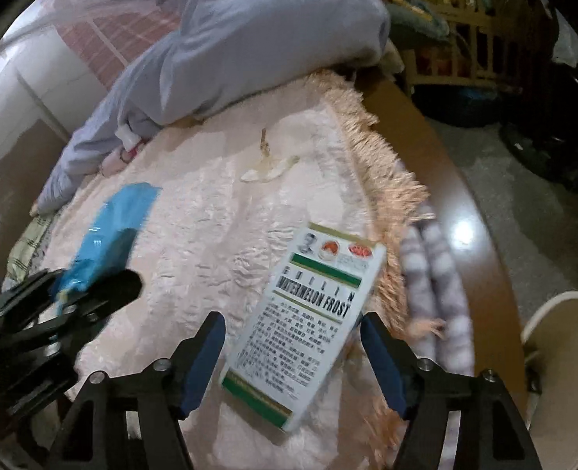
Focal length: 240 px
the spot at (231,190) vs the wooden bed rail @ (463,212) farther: the spot at (231,190)
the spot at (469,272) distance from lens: 12.4 cm
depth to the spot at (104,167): 50.9 cm
